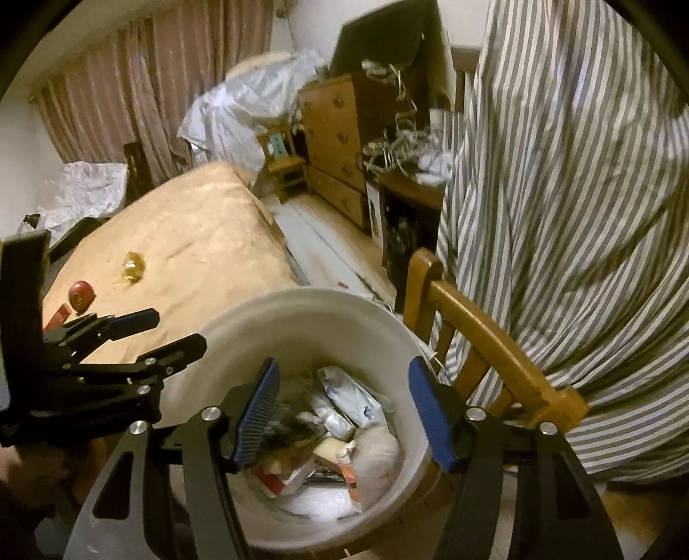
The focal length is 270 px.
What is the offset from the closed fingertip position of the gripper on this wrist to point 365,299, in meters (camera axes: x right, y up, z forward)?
(0.019, 0.029, 0.132)

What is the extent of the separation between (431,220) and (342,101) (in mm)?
789

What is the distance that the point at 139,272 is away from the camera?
44.6 cm

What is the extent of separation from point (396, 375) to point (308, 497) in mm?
221

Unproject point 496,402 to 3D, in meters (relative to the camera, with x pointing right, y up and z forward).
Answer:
(0.169, -0.124, 0.240)

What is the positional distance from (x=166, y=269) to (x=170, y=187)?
3.240 ft

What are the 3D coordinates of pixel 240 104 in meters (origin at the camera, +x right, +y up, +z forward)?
(-0.802, 1.425, 1.518)

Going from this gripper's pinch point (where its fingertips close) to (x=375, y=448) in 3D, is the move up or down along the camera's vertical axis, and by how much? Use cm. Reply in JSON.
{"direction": "down", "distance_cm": 13.8}

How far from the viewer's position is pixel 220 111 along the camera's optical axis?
1.513 meters

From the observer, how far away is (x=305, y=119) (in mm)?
1480

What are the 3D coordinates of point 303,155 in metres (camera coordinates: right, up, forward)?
(-0.325, 1.058, 1.839)

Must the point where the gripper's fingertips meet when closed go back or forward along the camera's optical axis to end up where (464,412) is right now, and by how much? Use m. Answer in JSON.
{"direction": "back", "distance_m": 0.054}

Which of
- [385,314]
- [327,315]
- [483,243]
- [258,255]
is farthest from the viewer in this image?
[483,243]

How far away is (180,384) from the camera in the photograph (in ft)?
0.726

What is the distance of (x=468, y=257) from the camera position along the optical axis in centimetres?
57.0

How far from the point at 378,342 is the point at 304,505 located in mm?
256

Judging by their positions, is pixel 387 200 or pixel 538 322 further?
pixel 387 200

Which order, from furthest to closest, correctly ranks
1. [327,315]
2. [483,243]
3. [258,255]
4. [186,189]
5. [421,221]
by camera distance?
[186,189] > [421,221] > [483,243] > [258,255] > [327,315]

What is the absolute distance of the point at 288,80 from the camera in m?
1.536

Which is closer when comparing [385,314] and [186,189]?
[385,314]

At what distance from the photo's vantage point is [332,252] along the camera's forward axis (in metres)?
1.359

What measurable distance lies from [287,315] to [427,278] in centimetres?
16.5

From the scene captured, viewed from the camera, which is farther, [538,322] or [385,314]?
[538,322]

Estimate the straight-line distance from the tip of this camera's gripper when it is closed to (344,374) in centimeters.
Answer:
22.4

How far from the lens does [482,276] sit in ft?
1.730

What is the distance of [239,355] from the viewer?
0.293m

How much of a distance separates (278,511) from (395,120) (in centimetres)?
128.6
